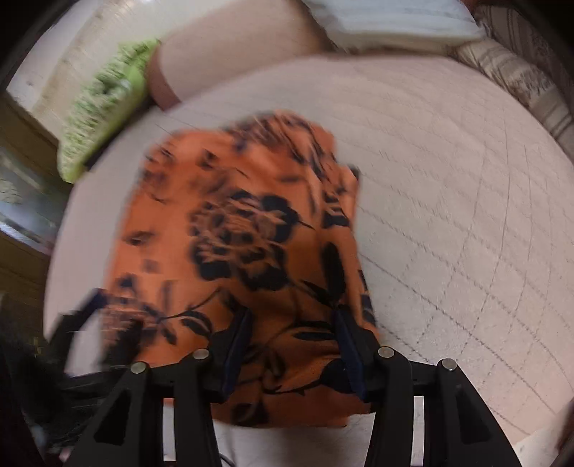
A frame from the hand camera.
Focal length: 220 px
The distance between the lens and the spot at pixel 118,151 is 0.446 metres.
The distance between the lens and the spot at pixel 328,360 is 0.102 metres.
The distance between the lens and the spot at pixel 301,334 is 0.110 metres.
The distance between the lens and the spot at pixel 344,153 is 0.214 metres.
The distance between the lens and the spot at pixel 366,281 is 0.159 metres.
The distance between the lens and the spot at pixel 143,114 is 0.482 metres.
